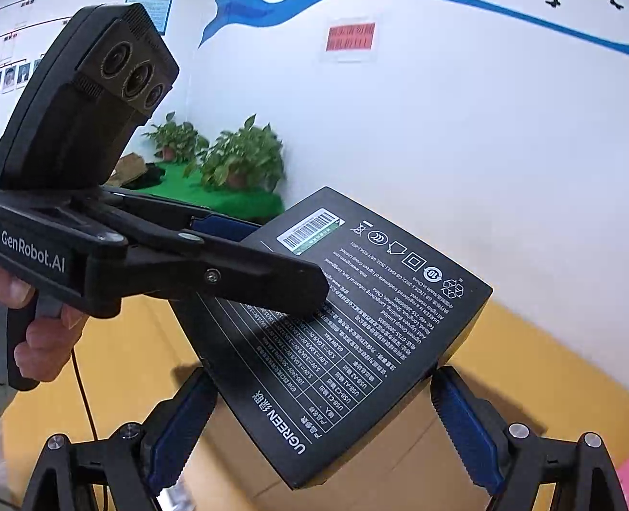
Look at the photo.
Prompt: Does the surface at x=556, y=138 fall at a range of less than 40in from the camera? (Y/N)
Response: Y

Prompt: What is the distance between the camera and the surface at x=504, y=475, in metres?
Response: Roughly 0.052m from the viewpoint.

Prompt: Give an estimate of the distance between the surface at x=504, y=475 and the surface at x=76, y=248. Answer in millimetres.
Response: Best guess: 154mm.

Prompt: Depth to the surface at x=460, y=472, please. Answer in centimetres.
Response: Its depth is about 30.9cm.

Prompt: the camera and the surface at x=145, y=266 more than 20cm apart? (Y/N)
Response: N

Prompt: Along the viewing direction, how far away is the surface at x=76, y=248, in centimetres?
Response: I'd say 7.9cm.

